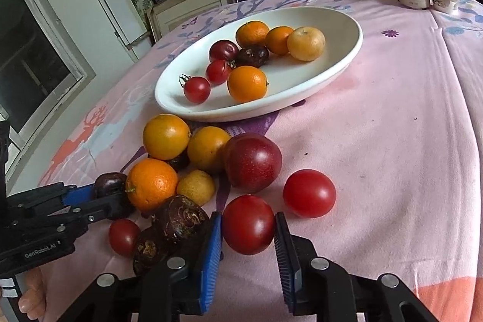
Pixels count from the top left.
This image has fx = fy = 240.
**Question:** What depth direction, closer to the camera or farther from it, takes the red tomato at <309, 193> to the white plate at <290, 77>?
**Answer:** farther

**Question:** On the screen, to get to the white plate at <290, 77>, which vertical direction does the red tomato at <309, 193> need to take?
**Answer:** up

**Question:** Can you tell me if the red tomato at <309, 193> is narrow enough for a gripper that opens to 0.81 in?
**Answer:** No

